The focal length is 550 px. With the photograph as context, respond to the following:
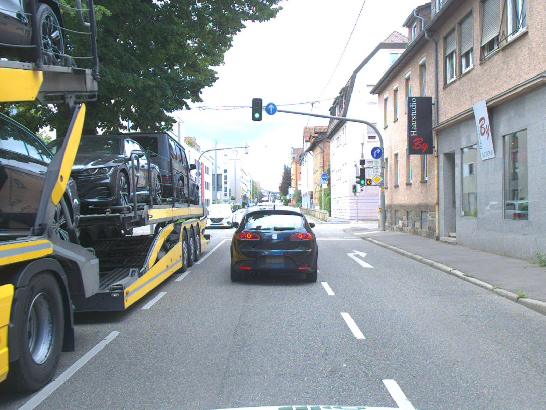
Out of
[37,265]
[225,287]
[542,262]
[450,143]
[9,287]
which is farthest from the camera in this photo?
[450,143]

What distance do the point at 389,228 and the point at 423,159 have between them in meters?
6.62

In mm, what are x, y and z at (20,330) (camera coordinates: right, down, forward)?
(-1970, 936, 4388)

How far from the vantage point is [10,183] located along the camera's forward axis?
515cm

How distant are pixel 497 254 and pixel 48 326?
40.2 feet

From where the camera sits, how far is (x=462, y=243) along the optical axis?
17.3 m

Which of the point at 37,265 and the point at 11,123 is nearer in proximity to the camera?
the point at 37,265

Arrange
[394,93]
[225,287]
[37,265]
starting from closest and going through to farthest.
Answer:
[37,265] → [225,287] → [394,93]

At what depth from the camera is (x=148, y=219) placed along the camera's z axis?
9.29 meters

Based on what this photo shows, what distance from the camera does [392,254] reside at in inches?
662

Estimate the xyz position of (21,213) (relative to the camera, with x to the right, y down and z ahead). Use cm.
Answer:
(-235, 7, 525)

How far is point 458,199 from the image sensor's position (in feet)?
57.6

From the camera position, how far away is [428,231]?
21.2m

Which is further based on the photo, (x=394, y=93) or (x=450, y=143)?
(x=394, y=93)

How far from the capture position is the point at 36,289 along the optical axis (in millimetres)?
4703

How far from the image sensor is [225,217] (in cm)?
3301

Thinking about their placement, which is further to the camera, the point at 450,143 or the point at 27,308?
the point at 450,143

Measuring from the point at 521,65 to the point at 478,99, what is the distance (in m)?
2.76

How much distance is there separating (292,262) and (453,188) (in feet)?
37.7

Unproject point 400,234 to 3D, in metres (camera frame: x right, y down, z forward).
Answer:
(5.41, 1.21, 23.18)

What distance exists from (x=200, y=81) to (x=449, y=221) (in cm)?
1036

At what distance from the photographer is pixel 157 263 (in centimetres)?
958

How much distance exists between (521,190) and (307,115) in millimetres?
14452
